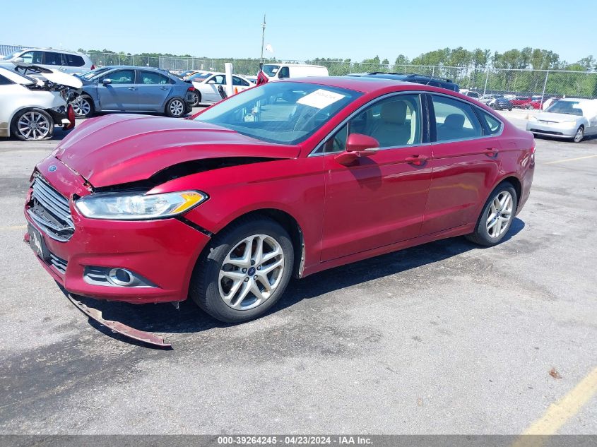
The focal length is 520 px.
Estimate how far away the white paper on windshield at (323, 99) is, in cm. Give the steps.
Opposite edges: (296, 102), (344, 96)
True size ≈ 40.2 cm
Apparent size = √((344 - 296)² + (102 - 96)²) = 48 px
Depth = focal length × true size / apparent size = 520 × 40.2 / 48 = 435.5 cm
